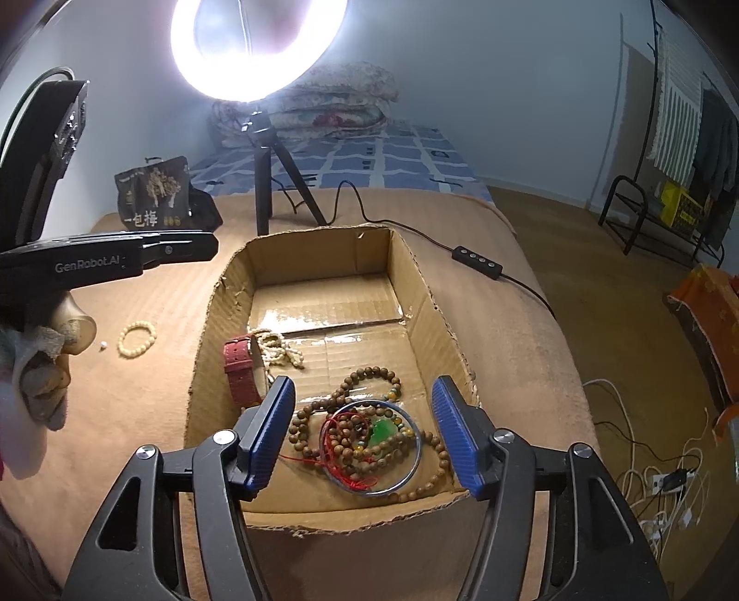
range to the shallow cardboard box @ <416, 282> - 24.1 cm.
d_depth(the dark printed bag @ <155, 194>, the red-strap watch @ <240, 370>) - 18.4 cm.
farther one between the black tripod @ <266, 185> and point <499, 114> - Point <499, 114>.
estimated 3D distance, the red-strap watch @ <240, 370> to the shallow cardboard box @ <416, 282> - 15.7 cm.
